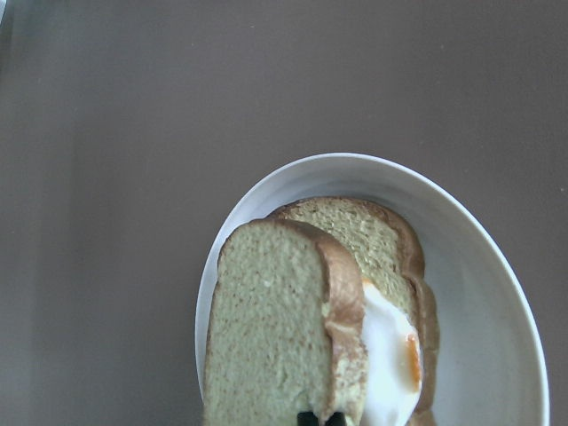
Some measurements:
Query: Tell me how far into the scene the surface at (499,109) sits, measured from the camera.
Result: 182 mm
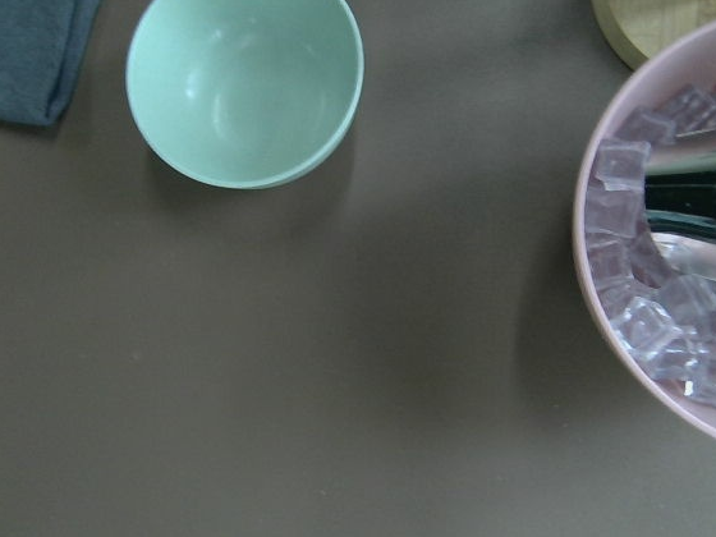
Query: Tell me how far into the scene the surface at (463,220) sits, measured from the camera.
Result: 361 mm
